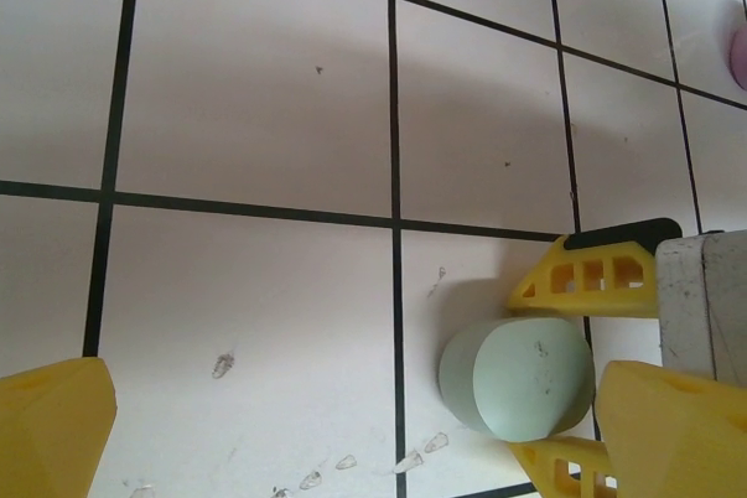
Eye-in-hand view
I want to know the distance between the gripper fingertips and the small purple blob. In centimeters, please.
37.6 cm
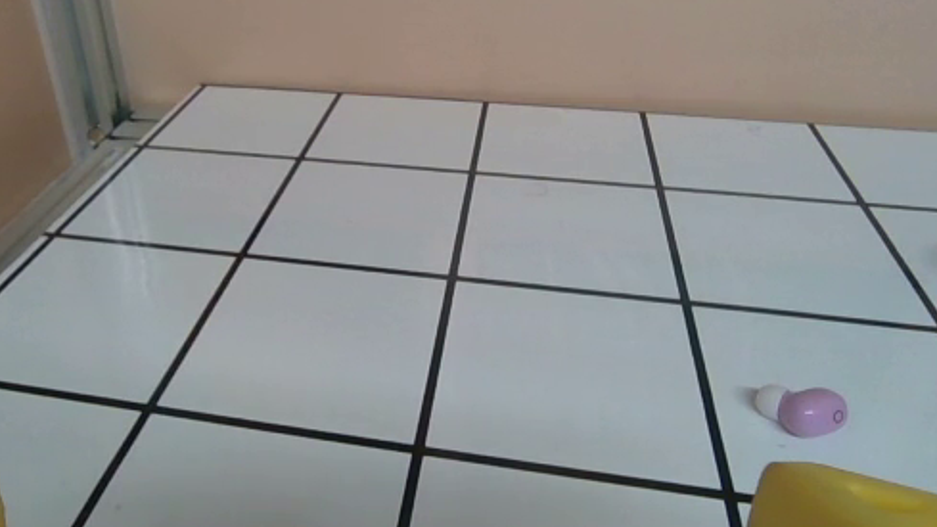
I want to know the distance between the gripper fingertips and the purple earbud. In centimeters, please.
22.0 cm
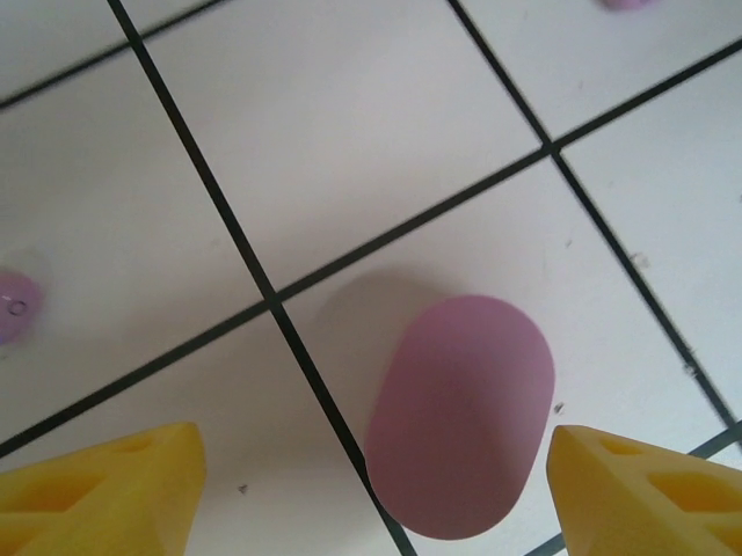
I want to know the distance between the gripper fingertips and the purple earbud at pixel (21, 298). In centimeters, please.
12.0 cm
